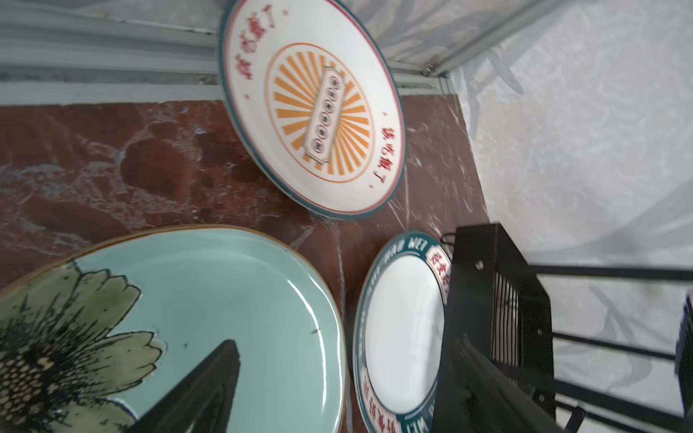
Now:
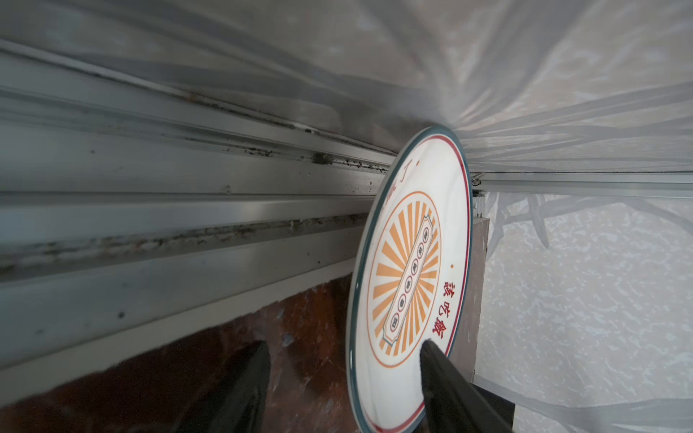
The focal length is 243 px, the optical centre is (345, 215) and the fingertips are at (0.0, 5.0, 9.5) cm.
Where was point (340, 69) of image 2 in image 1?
out of view
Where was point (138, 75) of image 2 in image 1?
out of view
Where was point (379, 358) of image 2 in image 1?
[308, 169]
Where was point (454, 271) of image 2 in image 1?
[389, 118]
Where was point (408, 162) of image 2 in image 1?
[263, 6]
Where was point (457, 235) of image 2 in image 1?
[379, 84]
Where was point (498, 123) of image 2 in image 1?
out of view
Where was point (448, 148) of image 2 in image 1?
[324, 3]
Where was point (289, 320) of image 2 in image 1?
[195, 116]
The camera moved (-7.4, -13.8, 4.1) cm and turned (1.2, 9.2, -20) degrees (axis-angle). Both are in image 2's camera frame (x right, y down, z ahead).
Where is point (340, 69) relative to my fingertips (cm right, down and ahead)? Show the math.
Match in image 1: out of view, so can't triangulate
Estimated depth: about 9.1 cm
Right of the camera: about -0.2 cm
Down from the camera: about -5.2 cm
From the fingertips = (right, down, depth) - fingertips = (-0.2, -5.2, 9.1) - (0.0, 5.0, 9.5) = (-0.2, -10.2, -0.4) cm
Would the fingertips close on that exact spot? no
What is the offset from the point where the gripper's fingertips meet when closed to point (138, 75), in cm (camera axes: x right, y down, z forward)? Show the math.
Match in image 1: out of view, so can't triangulate
Estimated depth: about 9.3 cm
Right of the camera: about -7.9 cm
Down from the camera: about -5.0 cm
From the fingertips = (right, down, depth) - fingertips = (-7.9, -5.0, 9.3) - (0.0, 5.0, 9.5) = (-7.9, -10.0, -0.2) cm
Would the fingertips close on that exact spot? no
